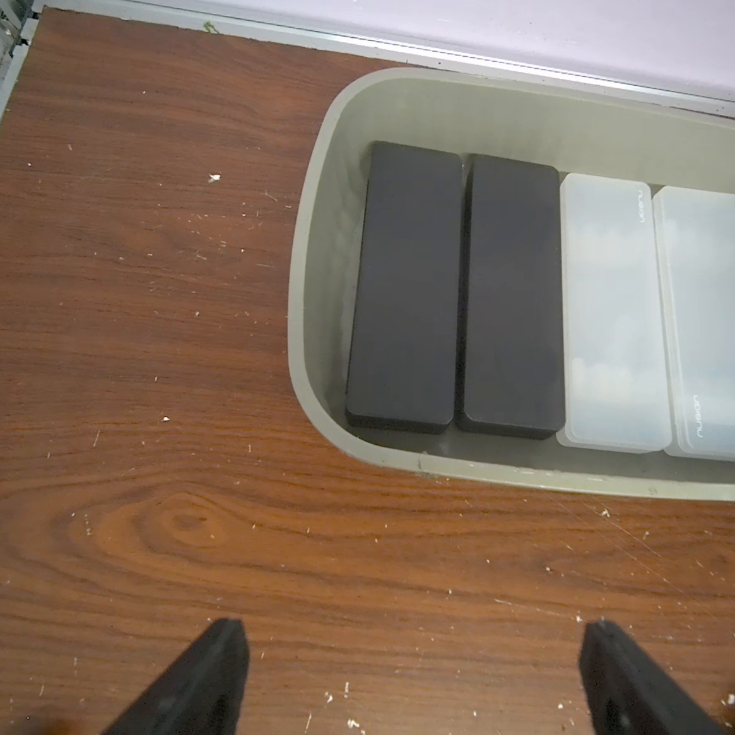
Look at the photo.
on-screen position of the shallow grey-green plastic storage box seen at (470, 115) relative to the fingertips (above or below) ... above
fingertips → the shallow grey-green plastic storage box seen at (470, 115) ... 317 millimeters
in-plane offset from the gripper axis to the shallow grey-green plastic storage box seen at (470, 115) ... right by 42 millimeters and up by 107 millimeters
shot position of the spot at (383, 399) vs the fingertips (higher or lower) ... higher
